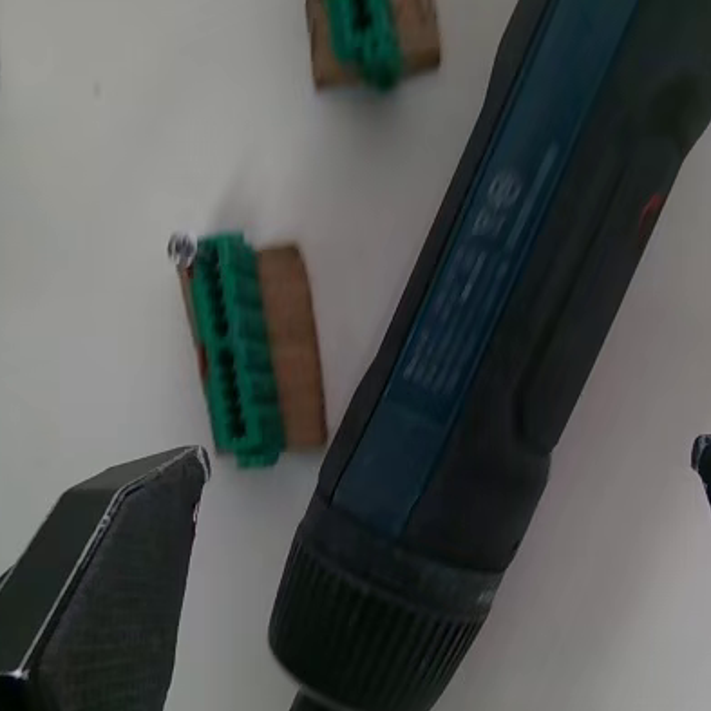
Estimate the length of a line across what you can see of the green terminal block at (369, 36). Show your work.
Actual span ≈ 1.3 cm
Opposite edges: (332, 44), (396, 32)
Span in pixels = √((396 - 332)² + (44 - 32)²) = 65 px
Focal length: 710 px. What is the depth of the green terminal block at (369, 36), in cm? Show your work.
Depth = focal length · actual span / span in pixels = 710 · 1.3 / 65 = 14.2 cm
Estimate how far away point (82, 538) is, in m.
0.069
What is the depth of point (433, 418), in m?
0.115
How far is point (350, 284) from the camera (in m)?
0.155
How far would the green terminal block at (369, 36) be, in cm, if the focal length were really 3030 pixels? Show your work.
Depth = focal length · actual span / span in pixels = 3030 · 1.3 / 65 = 60.6 cm
